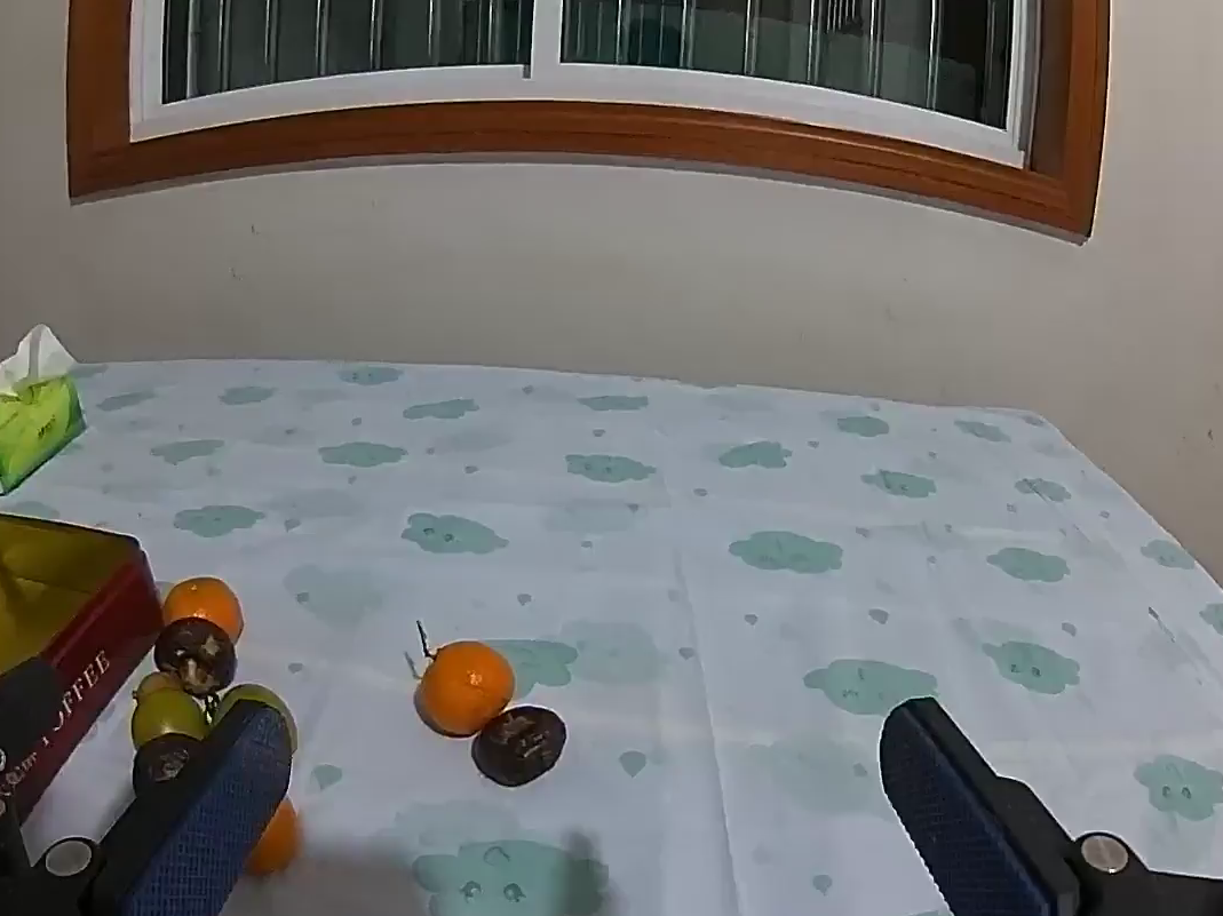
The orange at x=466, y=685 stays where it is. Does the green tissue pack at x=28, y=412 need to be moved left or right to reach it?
right
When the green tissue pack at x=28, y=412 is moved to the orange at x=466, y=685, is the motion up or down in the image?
down
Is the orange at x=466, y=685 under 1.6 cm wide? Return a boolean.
False
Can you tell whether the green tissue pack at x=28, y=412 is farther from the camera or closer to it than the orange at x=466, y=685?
farther
